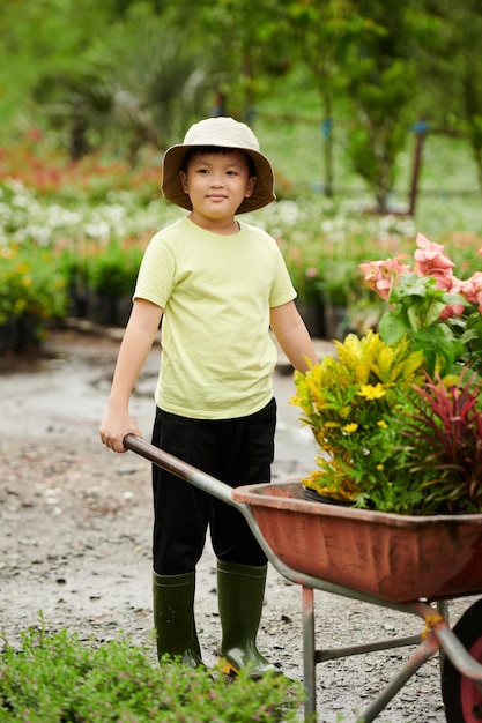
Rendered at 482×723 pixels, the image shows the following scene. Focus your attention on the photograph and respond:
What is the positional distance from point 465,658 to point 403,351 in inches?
26.3

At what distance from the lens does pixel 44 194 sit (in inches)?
672

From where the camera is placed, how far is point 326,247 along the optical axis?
1084 centimetres

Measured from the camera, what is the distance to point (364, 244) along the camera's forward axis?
35.4ft

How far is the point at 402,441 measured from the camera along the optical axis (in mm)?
2350

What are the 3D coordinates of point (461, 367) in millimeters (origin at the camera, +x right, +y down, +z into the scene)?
(518, 15, 2658)

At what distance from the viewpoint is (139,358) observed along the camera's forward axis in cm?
304

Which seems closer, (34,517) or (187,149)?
(187,149)

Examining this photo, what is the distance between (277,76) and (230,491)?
2076 cm

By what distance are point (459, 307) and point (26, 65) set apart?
28097 millimetres

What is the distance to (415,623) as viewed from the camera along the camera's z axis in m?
3.92

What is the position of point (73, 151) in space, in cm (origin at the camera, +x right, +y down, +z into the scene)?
(-331, -415, 2239)

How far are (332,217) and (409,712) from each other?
11.4 metres

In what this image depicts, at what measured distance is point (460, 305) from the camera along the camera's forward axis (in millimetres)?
2602

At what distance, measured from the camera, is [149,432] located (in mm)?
6898

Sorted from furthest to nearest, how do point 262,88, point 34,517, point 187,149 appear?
point 262,88, point 34,517, point 187,149

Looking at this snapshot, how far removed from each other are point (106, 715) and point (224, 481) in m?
1.04

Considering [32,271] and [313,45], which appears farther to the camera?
[313,45]

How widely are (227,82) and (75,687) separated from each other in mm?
20266

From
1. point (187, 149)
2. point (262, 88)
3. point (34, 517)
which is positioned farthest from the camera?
point (262, 88)

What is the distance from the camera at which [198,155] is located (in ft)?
10.1

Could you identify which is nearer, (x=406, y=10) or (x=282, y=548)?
(x=282, y=548)

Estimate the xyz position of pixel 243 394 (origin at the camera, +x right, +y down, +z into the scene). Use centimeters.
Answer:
(1, 9, 314)
